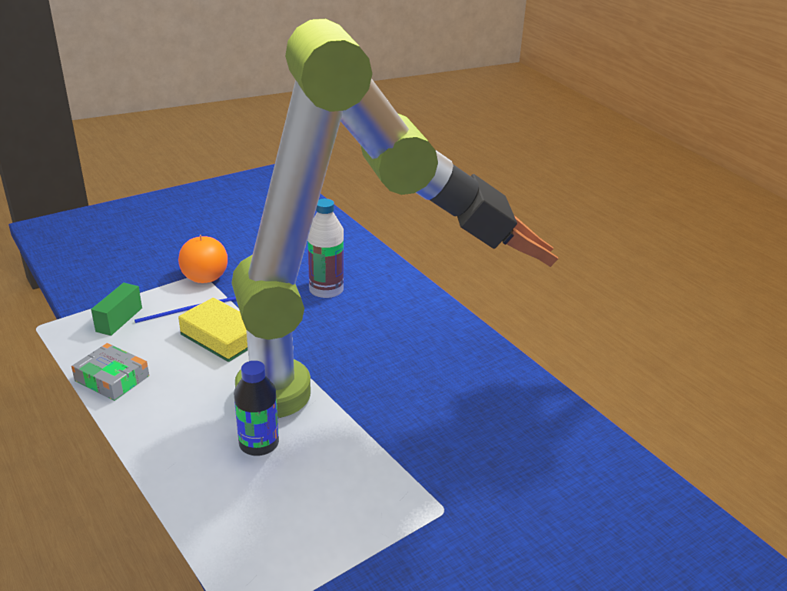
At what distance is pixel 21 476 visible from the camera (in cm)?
217.8

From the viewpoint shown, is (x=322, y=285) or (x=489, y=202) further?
(x=322, y=285)

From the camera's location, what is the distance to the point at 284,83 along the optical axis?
4731 mm

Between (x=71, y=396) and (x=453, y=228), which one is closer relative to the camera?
(x=71, y=396)

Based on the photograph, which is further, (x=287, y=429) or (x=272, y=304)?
(x=287, y=429)

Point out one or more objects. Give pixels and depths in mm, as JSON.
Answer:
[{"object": "box", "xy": [110, 371], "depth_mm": 1174}, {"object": "sponge", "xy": [215, 328], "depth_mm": 1258}]

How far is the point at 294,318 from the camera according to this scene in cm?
106.9

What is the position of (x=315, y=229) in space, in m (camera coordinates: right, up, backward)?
(-0.129, 0.109, -1.346)

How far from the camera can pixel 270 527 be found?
3.221 ft

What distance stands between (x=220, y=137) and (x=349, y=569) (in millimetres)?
3524

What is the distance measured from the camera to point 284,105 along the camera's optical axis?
4.577 m

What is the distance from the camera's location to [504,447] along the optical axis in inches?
43.71

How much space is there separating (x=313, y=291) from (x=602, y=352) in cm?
157.1

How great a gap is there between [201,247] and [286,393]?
380 mm

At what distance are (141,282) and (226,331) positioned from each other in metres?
0.269

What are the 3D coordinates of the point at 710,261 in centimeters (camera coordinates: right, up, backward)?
(126.8, 13.7, -325.6)

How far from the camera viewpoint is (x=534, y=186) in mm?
3789

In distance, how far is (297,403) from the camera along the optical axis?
114.4 centimetres
